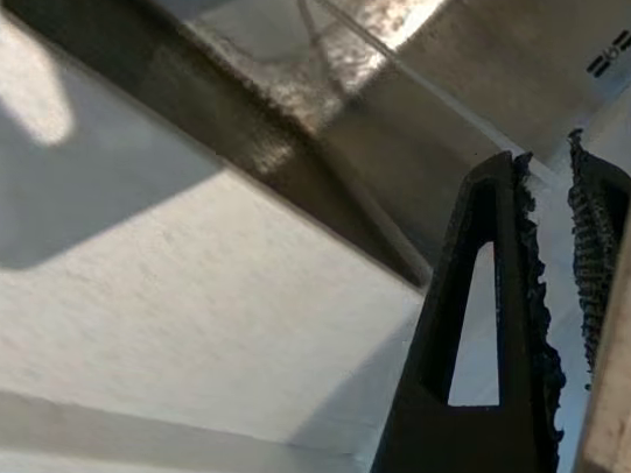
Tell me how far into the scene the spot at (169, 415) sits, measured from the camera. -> ~20.1 inches
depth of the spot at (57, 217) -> ~14.7 inches
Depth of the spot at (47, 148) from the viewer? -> ~13.7 inches
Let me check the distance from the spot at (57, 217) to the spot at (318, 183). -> ~12.3 inches
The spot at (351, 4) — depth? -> ~25.8 inches
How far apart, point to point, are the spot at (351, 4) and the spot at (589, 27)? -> ~8.2 inches
